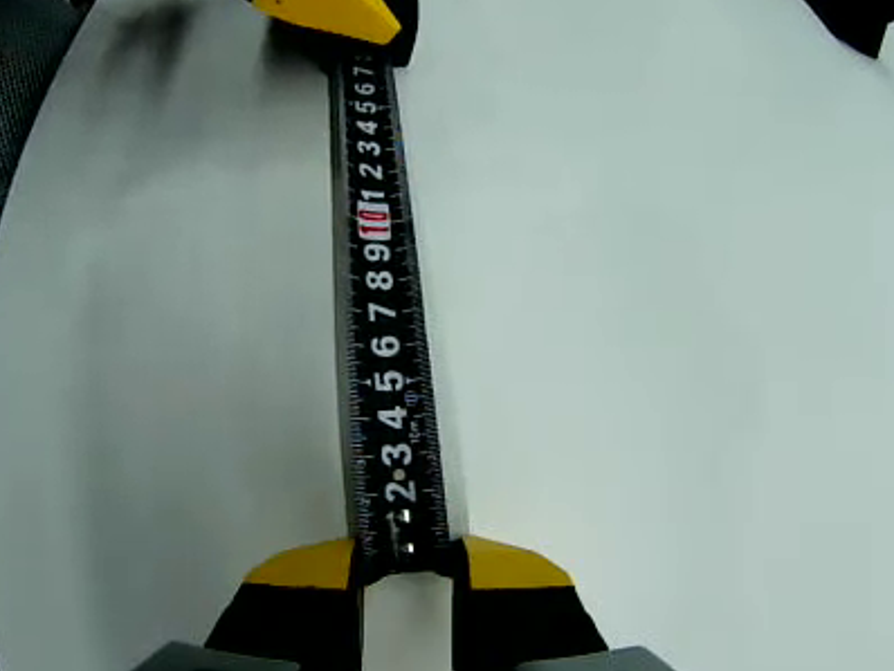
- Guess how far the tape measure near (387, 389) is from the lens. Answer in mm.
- approx. 119 millimeters
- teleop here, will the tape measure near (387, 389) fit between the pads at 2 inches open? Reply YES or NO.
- YES
